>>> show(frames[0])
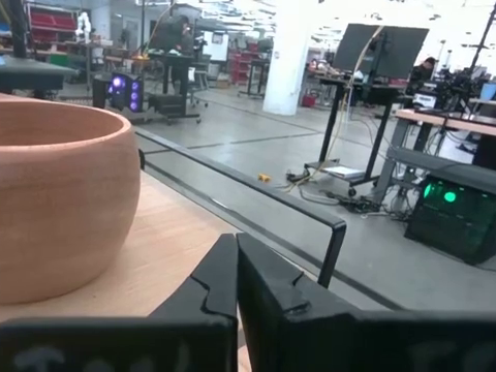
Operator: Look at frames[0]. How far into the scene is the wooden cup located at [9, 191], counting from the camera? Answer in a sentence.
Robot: I'd estimate 0.100 meters.
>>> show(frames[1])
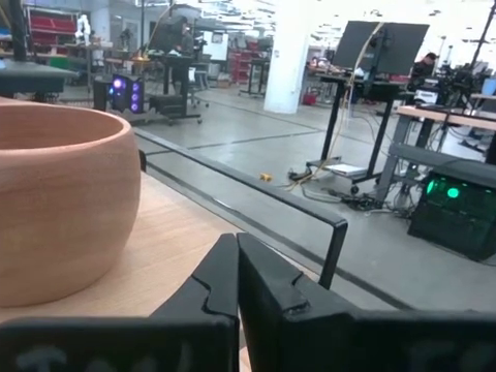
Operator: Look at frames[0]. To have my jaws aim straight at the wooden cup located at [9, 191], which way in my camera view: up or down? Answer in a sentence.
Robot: Head up to aim at the wooden cup located at [9, 191].
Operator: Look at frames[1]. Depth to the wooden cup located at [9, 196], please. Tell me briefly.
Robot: 0.101 meters.
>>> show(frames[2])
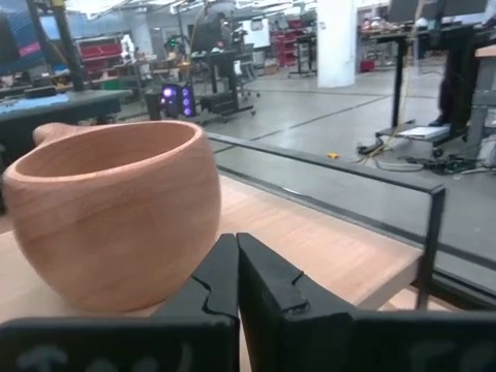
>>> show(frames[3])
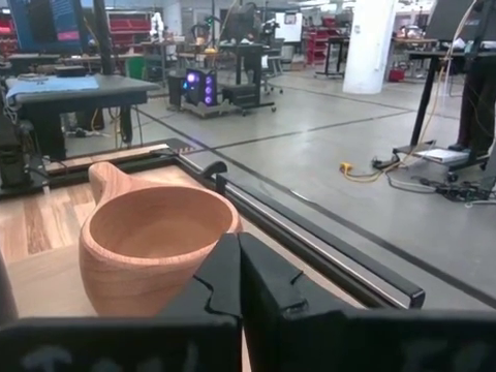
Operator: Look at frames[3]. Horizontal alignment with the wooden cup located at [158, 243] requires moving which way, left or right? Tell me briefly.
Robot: My answer: left.
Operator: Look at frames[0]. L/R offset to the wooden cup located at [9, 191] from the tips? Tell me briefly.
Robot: Just about 0.068 meters to the left.
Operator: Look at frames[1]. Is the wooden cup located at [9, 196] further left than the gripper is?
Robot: yes
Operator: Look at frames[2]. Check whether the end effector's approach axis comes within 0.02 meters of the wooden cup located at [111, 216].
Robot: no
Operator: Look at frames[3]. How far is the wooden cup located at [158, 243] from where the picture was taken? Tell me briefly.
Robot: Looks like 0.224 meters.
